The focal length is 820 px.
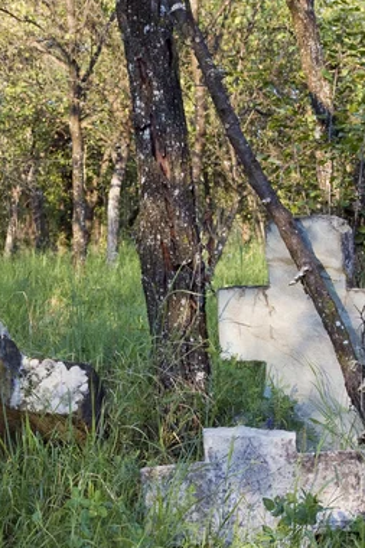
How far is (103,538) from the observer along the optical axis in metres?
2.71

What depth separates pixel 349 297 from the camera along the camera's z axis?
3.77m

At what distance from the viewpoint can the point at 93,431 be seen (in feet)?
10.7

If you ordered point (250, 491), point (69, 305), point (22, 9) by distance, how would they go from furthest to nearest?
point (22, 9)
point (69, 305)
point (250, 491)

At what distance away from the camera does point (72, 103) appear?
34.3 ft

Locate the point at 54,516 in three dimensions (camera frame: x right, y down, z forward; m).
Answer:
(-0.46, 0.87, 2.89)

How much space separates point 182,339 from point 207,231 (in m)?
0.86

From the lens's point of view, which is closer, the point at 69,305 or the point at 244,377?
the point at 244,377

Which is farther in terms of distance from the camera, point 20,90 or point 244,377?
point 20,90

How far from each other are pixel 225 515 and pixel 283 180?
202 inches

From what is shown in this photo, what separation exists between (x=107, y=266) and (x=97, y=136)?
5848 mm

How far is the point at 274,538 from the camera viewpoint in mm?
2685

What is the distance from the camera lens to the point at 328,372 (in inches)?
150

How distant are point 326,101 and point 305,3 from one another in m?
0.80

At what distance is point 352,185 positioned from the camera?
655 centimetres

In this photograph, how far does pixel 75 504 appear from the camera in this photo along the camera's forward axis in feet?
8.80

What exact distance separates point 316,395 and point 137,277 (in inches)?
149

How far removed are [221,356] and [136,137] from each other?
3.80ft

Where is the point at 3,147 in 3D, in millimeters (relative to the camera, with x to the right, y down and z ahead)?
(-3190, -2248, 14574)

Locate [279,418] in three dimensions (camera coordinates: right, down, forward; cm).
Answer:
(44, 66, 370)

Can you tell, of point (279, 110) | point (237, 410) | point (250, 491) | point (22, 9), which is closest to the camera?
point (250, 491)

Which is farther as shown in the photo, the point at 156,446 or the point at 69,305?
the point at 69,305

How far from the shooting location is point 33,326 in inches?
196
